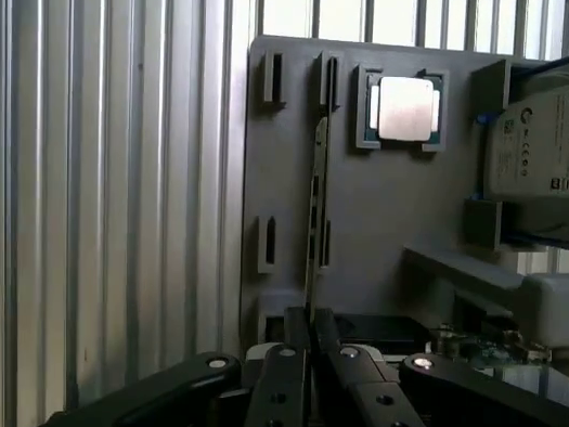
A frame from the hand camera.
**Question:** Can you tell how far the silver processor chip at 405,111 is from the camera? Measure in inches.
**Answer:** 11.4

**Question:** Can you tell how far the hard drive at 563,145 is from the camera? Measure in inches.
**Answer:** 9.5

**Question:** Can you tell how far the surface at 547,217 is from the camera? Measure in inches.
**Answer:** 9.9

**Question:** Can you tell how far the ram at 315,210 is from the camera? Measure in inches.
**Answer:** 11.6

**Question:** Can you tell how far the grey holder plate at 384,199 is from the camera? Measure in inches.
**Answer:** 12.1

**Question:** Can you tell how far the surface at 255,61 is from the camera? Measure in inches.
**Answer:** 11.4

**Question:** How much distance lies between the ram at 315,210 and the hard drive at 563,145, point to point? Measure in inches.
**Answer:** 5.9

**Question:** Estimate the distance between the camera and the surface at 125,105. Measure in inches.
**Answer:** 11.2

